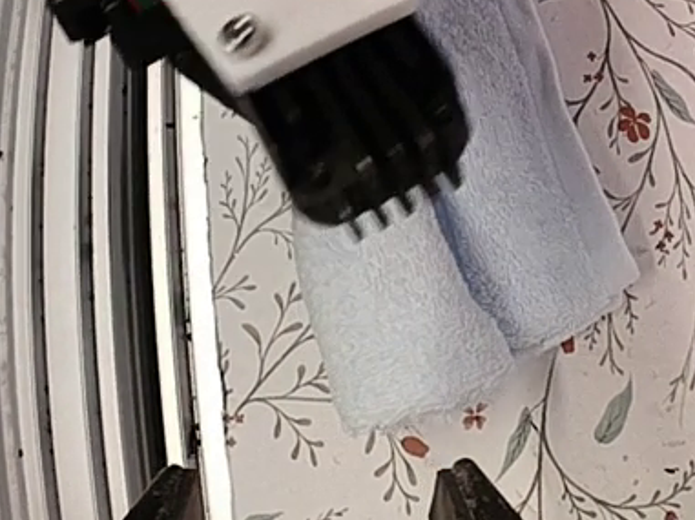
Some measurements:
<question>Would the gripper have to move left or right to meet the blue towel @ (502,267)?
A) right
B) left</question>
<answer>A</answer>
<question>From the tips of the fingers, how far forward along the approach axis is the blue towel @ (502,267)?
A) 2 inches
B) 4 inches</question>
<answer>B</answer>
